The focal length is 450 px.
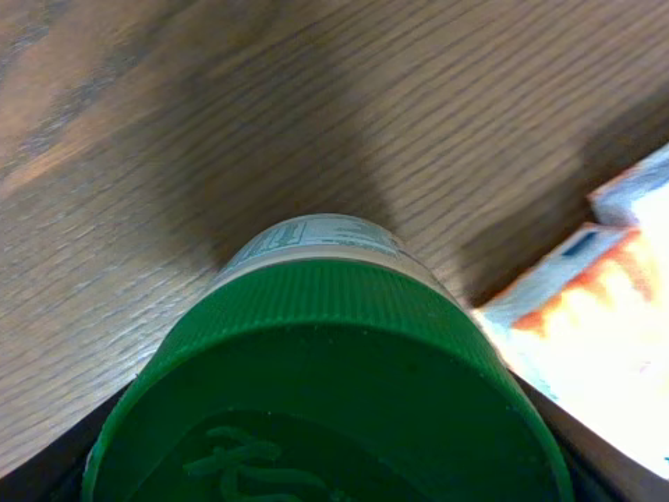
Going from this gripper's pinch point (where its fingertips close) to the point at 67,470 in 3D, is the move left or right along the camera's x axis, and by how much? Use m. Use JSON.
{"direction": "left", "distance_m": 0.032}

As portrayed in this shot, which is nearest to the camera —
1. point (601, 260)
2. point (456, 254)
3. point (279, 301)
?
point (279, 301)

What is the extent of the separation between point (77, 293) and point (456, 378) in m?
0.129

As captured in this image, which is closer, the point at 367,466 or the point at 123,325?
the point at 367,466

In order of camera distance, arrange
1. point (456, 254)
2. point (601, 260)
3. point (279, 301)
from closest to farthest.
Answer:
1. point (279, 301)
2. point (601, 260)
3. point (456, 254)

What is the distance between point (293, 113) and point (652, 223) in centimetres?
11.4

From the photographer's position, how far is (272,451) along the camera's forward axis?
6.1 cm

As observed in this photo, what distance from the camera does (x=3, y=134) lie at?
133 millimetres

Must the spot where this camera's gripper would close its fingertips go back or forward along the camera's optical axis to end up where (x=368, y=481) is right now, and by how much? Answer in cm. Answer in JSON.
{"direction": "back", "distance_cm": 3.2}

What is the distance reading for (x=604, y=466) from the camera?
2.46 inches

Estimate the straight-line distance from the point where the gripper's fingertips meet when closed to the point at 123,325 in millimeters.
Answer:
82

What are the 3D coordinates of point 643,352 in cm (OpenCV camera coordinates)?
(9.0, 2.9, 13.5)

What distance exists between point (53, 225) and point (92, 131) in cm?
3.2

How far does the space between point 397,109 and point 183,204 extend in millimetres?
76

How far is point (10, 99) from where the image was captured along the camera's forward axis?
0.433ft

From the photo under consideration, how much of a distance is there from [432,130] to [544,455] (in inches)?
4.27

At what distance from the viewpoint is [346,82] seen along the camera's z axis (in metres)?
0.145

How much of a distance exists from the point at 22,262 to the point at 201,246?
2.23 inches

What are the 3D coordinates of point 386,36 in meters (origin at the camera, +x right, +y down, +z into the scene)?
(0.017, -0.068, 0.145)

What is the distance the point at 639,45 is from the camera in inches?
6.13

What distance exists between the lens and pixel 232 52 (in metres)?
0.139

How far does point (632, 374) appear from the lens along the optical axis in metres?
0.135

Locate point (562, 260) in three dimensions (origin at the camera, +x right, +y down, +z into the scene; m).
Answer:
(0.073, 0.003, 0.147)

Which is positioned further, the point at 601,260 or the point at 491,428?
the point at 601,260

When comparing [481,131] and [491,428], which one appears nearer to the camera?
[491,428]

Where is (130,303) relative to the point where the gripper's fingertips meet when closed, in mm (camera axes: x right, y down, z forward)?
(-62, -17, 49)

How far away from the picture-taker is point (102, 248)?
0.462ft
